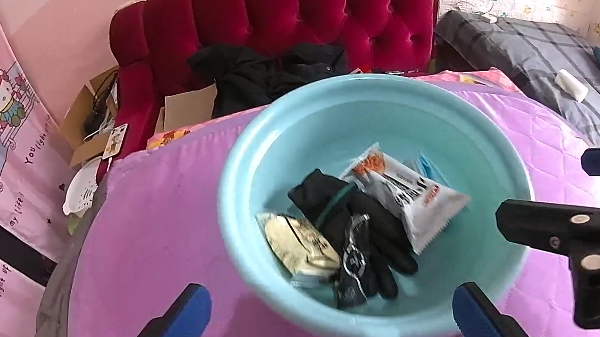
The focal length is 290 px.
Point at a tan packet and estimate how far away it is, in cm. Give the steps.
Position in the image: (300, 244)
Edges: (278, 213), (325, 283)
Apparent size = √((325 − 278)² + (283 − 213)²) = 84 px
True size ≈ 7.6 cm
Distance = focal length × true size / apparent size = 290 × 7.6 / 84 = 26.2 cm
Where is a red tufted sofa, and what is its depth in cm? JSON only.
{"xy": [288, 13], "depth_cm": 85.4}
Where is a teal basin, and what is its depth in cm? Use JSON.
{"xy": [259, 160], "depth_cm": 27.0}
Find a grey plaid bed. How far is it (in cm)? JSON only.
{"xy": [547, 65], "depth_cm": 86.7}
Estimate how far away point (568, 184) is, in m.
0.307
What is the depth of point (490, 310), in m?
0.083
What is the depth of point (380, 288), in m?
0.257
